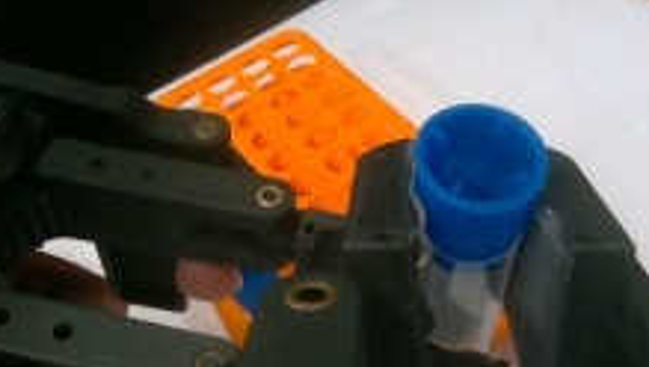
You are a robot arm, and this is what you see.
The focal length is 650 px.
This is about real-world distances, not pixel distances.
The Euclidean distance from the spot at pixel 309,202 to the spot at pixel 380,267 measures 241 millimetres.
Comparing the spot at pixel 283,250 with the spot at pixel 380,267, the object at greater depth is the spot at pixel 283,250.
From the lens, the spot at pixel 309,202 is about 304 millimetres away.
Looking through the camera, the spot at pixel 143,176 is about 129 millimetres away.
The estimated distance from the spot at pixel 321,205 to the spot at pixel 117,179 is 182 millimetres.
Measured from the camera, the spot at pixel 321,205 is 304 millimetres away.
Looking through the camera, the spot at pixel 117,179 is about 127 millimetres away.
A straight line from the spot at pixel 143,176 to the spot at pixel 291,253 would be 32 millimetres long.
